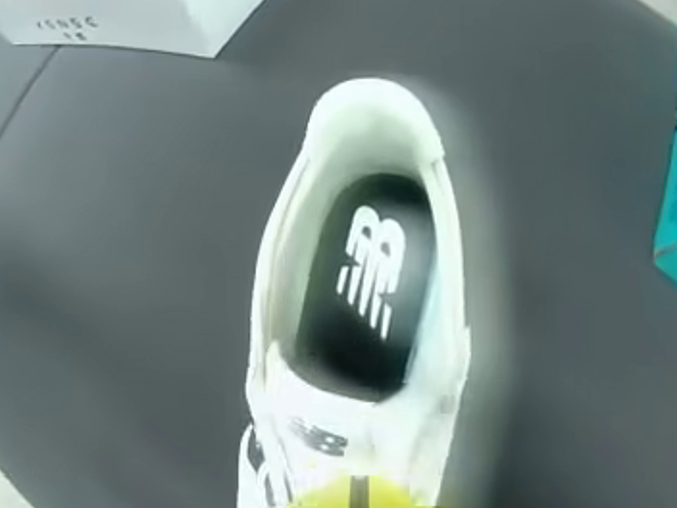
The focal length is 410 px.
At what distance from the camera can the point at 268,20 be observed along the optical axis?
299 millimetres

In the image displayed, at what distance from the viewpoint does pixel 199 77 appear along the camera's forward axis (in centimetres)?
29.1

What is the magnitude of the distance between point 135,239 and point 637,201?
35.5cm

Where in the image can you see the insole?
(368, 278)

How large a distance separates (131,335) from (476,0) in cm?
37.3

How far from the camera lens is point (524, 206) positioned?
23.9 cm

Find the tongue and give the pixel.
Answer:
(341,445)

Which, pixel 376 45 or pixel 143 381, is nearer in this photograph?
pixel 143 381

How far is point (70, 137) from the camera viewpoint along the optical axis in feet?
0.979

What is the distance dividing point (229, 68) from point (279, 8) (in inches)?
2.91

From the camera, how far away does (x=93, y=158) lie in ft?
0.941

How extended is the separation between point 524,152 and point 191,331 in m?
0.245

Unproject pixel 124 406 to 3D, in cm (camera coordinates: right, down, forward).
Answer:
(-14.8, 9.7, 23.4)

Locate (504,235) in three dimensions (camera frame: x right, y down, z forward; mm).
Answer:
(101, -14, 235)

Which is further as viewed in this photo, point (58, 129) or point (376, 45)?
point (58, 129)

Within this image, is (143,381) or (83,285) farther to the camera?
(83,285)

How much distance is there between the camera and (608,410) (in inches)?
7.89

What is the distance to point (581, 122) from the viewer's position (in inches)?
9.86

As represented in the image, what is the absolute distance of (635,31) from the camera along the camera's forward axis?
0.272m
